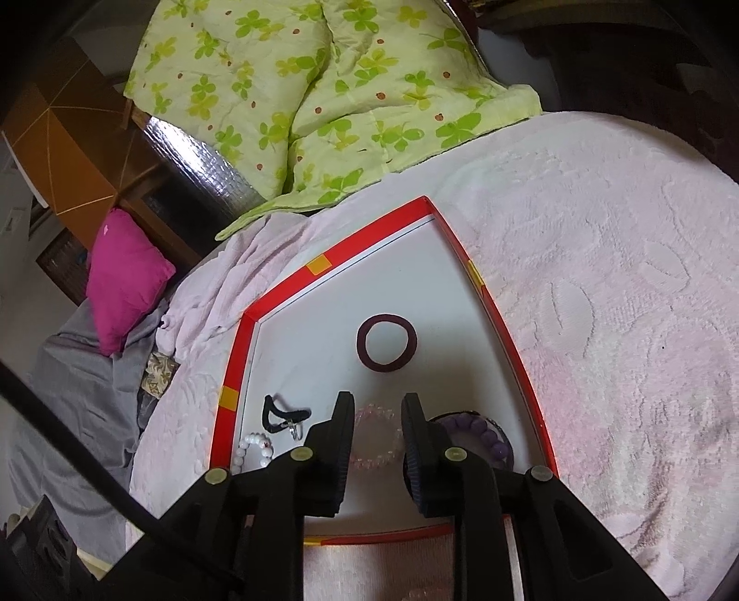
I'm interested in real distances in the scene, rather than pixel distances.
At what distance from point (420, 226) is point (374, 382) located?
16.7 cm

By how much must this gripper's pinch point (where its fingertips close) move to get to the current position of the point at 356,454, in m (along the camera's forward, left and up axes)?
(0.045, 0.013, -0.049)

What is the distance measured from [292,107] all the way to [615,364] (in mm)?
790

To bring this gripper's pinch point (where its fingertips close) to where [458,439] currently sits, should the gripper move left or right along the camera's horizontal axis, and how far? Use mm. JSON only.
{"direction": "right", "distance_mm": 46}

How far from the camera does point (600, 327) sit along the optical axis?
0.445 ft

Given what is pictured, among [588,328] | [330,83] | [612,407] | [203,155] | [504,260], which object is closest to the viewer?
[612,407]

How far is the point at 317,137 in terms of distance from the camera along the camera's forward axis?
582 mm

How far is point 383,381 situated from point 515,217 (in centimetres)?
18.9

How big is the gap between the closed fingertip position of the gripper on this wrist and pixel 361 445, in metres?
0.064

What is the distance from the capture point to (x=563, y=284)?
0.165 meters

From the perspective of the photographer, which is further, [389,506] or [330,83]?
[330,83]

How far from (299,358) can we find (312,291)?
0.290 feet

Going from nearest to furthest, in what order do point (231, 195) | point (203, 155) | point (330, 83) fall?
point (330, 83)
point (203, 155)
point (231, 195)

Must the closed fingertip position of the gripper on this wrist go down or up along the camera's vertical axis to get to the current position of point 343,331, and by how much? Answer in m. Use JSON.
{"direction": "up", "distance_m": 0.032}

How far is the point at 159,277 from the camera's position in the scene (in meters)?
0.599

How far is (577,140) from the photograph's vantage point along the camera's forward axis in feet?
0.809

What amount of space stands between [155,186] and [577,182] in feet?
3.635

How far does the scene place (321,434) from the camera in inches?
3.73

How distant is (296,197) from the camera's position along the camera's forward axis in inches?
22.06

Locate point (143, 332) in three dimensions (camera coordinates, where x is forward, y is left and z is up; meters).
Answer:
(0.590, 0.632, -0.018)

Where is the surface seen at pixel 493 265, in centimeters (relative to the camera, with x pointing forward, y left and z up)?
(20.8, -9.4, 4.8)

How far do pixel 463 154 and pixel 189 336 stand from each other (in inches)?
24.91

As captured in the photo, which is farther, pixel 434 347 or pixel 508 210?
pixel 508 210

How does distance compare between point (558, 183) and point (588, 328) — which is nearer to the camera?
point (588, 328)

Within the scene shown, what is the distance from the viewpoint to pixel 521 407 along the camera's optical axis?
13.7 cm

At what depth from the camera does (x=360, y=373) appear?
0.212m

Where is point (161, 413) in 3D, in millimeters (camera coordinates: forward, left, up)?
(451, 445, -182)
